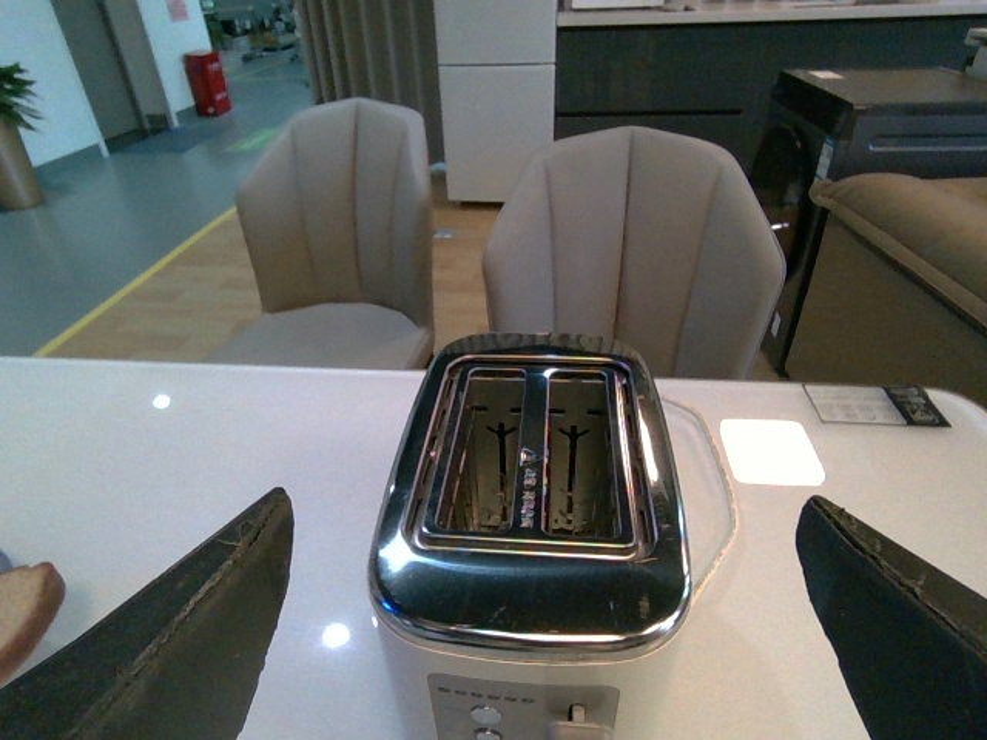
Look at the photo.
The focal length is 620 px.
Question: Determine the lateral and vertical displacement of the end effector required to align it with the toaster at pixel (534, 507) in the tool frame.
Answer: right: 12 mm; down: 142 mm

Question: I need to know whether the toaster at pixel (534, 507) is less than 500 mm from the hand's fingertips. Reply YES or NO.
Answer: YES

